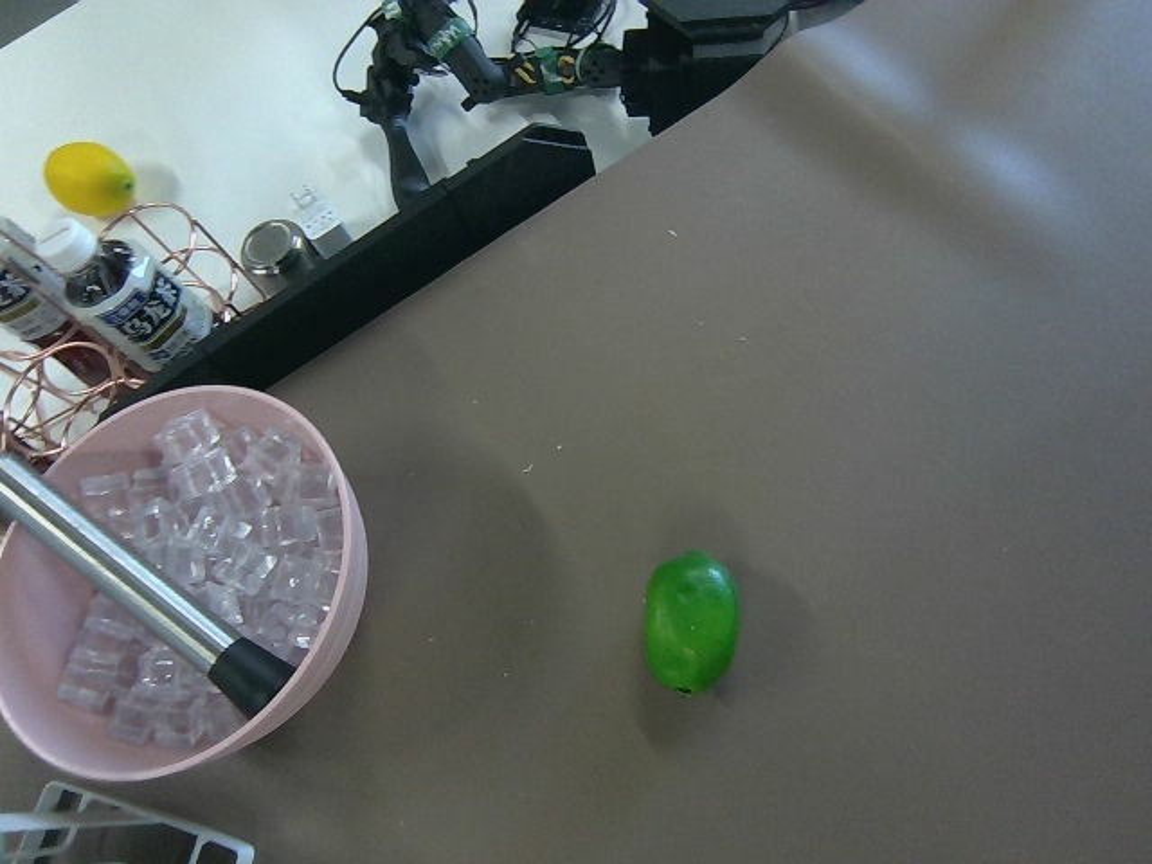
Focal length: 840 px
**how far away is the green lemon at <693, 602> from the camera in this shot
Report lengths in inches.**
~16.5in

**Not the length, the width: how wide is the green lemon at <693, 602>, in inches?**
~1.8in

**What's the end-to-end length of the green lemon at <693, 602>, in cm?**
~7.0cm

